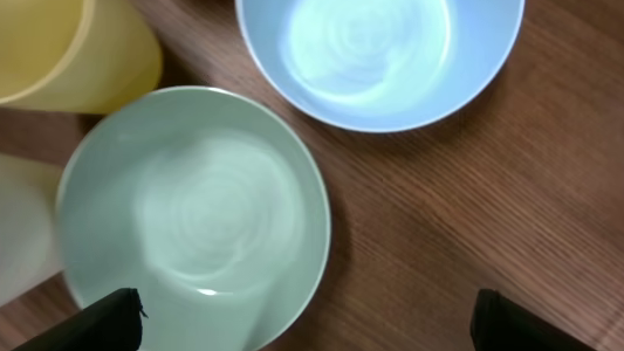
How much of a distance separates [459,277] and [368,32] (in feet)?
0.462

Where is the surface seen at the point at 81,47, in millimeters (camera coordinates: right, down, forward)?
(-79, -44, 128)

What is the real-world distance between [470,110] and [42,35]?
0.227 m

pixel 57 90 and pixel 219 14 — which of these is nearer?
pixel 57 90

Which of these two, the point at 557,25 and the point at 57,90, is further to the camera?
the point at 557,25

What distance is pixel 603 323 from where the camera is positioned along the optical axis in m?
0.200

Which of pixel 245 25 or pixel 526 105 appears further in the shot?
pixel 526 105

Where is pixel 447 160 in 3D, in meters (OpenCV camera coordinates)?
(0.073, -0.008, 0.205)

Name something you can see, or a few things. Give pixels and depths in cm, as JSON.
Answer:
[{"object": "light blue bowl", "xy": [377, 38], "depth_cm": 20.4}, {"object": "pale green bowl", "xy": [197, 225], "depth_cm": 20.9}, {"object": "yellow cup", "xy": [14, 32], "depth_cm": 17.7}]

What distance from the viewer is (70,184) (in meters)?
0.169

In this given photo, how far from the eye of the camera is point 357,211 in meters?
0.207

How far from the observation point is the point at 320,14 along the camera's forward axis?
8.07 inches

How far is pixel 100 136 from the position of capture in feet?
0.568

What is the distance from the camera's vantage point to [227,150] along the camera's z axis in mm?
209

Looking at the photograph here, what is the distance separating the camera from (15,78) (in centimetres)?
17.5

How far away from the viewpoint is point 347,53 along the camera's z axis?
0.205 m

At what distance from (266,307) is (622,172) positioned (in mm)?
200

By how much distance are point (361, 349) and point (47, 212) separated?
16.7 cm
